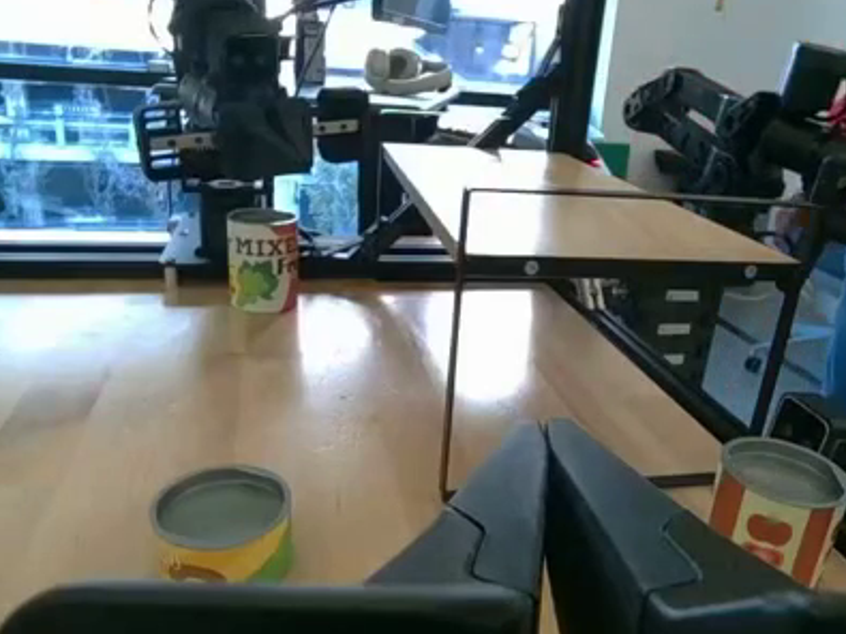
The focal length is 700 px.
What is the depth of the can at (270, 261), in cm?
63.0
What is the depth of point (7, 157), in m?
2.689
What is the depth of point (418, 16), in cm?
116.4
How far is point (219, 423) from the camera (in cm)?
46.0
